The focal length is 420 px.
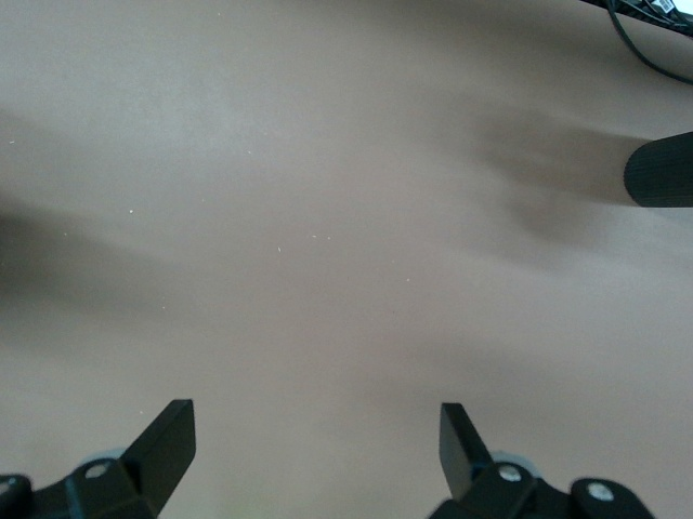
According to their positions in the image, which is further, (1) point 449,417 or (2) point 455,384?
(2) point 455,384

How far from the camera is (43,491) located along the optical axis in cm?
10.6

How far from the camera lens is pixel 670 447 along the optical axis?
0.657m

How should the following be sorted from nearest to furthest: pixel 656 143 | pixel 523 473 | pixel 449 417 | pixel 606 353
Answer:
1. pixel 523 473
2. pixel 449 417
3. pixel 656 143
4. pixel 606 353

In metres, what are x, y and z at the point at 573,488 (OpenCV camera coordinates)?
(0.053, 0.054, 0.098)

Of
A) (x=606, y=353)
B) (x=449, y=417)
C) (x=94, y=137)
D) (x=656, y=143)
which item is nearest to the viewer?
(x=449, y=417)

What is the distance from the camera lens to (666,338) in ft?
2.081

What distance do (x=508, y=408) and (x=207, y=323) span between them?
47.8 centimetres

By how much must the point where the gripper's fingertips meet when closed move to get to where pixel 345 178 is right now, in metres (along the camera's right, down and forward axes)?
(0.006, -0.177, 0.435)

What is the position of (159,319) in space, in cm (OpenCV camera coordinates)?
(-28.3, 8.7, 62.2)

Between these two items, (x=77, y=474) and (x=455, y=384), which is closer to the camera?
(x=77, y=474)

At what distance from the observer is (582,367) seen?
0.639 meters

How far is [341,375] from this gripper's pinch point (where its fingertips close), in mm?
487

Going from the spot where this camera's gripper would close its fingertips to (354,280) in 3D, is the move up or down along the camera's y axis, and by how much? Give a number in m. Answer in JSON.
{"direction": "up", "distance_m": 0.031}

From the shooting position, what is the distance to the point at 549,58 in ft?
1.903

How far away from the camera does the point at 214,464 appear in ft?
2.145

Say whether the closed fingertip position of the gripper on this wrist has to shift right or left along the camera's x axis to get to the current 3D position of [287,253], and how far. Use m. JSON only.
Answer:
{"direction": "left", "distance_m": 0.079}

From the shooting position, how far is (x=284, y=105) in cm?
58.4

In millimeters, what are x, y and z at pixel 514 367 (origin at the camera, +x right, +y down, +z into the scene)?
(253, 162, 637)

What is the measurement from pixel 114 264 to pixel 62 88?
0.254 m

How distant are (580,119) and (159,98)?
0.595m

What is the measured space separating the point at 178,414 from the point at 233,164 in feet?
1.660

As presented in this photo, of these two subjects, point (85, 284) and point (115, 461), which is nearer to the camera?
point (115, 461)

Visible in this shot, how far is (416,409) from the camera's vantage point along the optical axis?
25.39 inches

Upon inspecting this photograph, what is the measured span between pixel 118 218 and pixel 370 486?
56.1 centimetres

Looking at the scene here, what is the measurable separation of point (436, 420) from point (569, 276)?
0.296m

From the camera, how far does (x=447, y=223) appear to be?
1.995 feet
